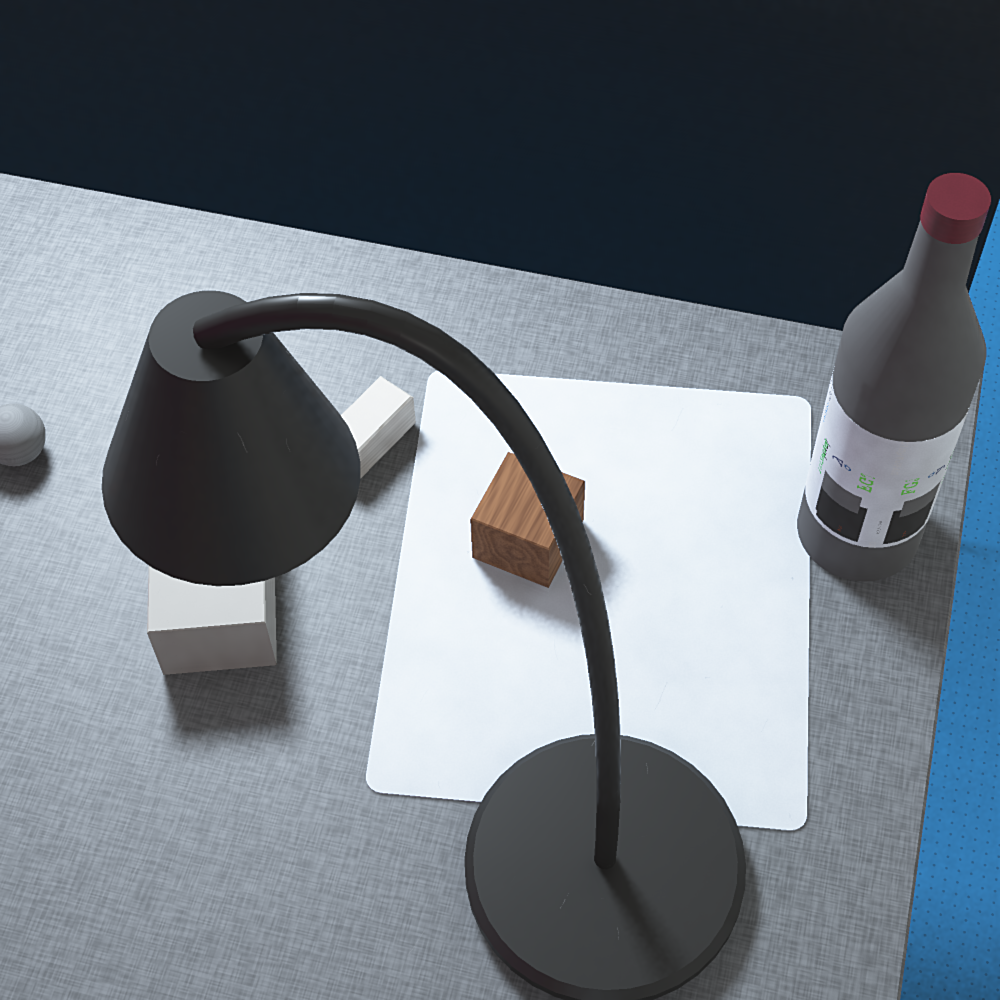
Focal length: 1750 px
Looking at point column 274, row 188 and the block @ column 379, row 420, what sits nearer the lens is the block @ column 379, row 420.
Comparing how far the bottle @ column 898, row 397 and the ball @ column 20, row 434 are from the camera, the nearer is the bottle.
Along the depth axis, point column 990, row 255 lies beyond point column 852, row 551 by 98.3 centimetres.
The camera is separated from point column 946, row 488 by 110.1 centimetres.
The camera depth at point column 175, row 487 is 63.6 centimetres.
Compared with point column 586, row 525, point column 320, row 1 is farther from the lens by 29.9 centimetres.
A straight line from point column 320, row 1 to the block @ column 379, row 420 would be 45.6 centimetres long.
